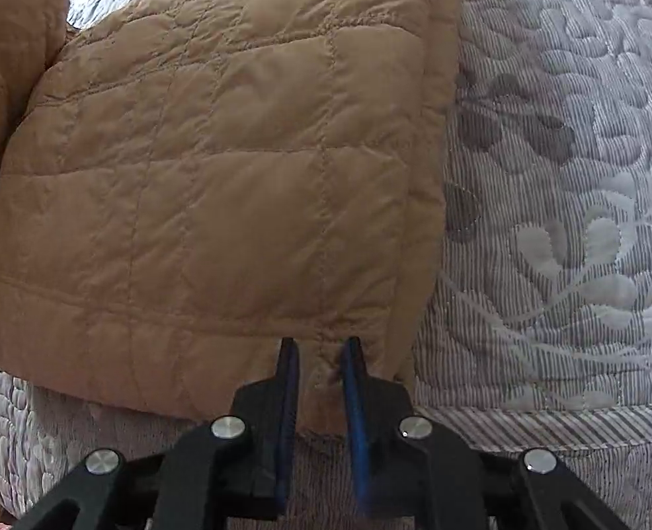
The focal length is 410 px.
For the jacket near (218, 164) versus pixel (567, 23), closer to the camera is the jacket near (218, 164).
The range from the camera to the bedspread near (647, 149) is fourteen centimetres.
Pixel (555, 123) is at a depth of sixteen centimetres.
